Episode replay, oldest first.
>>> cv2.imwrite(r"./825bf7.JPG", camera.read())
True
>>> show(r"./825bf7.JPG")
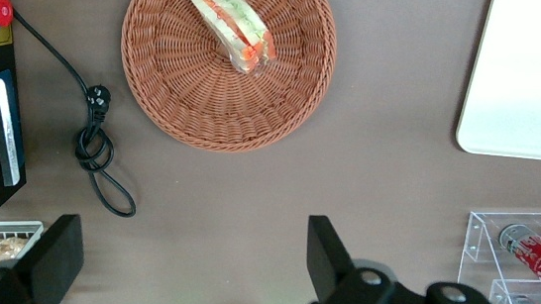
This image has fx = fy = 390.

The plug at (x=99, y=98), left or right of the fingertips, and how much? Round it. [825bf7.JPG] For the plug at (x=99, y=98): 17 cm left.
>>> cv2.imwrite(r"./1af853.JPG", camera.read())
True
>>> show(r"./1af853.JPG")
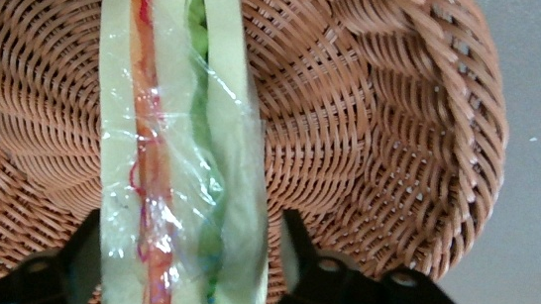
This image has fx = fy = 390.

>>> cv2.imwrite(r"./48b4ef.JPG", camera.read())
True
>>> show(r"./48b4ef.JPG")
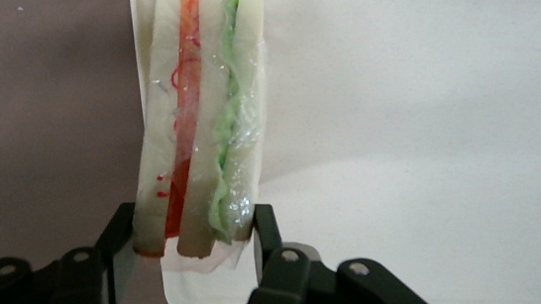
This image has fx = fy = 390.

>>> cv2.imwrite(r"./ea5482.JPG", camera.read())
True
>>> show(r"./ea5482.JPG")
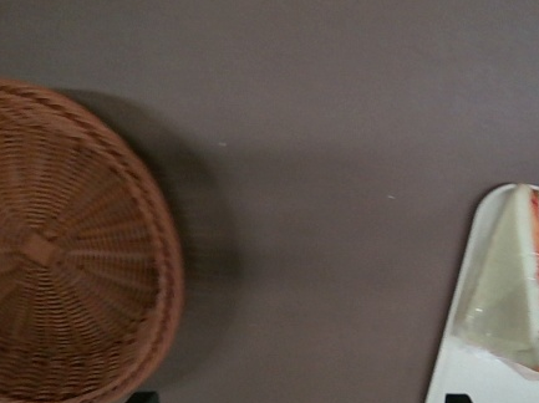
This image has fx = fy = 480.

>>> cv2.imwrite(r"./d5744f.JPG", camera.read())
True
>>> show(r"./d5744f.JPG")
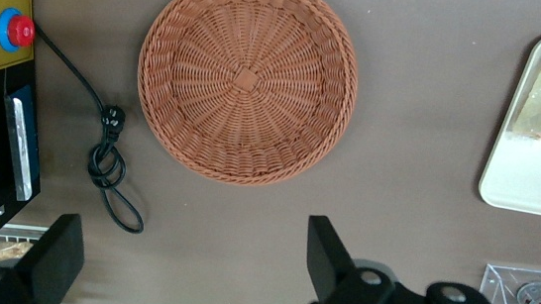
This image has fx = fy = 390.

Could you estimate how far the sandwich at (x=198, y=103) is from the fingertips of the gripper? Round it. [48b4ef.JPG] 6 cm away.
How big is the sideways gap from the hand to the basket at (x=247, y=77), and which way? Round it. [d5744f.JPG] Should be 4 cm right.
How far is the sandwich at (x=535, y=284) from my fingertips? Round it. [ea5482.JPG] Something like 24 cm.
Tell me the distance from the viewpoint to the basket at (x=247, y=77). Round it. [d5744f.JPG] I'd estimate 55 cm.
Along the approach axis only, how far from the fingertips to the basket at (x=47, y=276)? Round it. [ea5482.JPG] It's 28 cm.
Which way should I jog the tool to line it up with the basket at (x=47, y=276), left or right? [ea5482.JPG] It's left for the basket at (x=47, y=276).
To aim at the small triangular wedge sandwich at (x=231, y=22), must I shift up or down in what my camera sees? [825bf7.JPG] Up.
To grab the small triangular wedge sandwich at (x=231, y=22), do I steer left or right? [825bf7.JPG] right
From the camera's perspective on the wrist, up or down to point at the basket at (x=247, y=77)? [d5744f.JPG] Camera frame says up.
